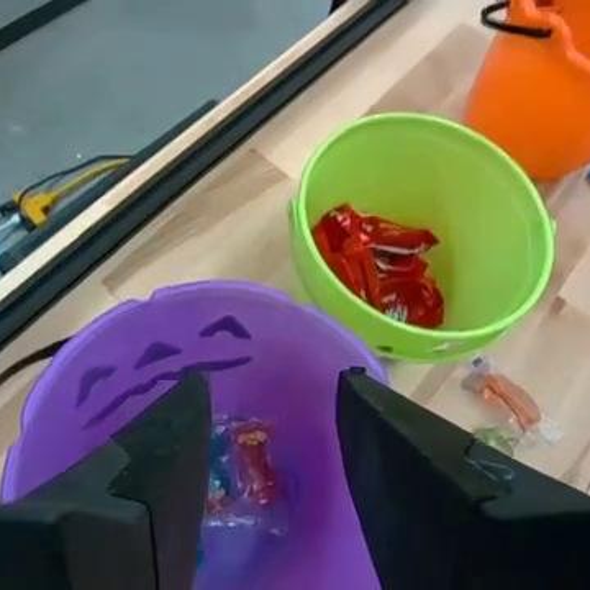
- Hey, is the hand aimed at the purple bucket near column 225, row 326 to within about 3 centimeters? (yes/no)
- No.
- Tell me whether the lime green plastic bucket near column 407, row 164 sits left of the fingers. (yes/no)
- No.
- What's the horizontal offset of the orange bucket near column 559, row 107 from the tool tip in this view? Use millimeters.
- Right: 221 millimeters.
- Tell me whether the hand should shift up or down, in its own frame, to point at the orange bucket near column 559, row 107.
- Up.
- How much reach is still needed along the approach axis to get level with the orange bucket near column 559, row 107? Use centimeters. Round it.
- 30 centimeters.
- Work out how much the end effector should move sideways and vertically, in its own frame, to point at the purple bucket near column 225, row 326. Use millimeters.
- Left: 12 millimeters, then down: 53 millimeters.
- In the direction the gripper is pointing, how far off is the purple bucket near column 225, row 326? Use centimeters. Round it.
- 16 centimeters.
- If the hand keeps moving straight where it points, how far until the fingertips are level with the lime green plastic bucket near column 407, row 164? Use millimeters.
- 266 millimeters.
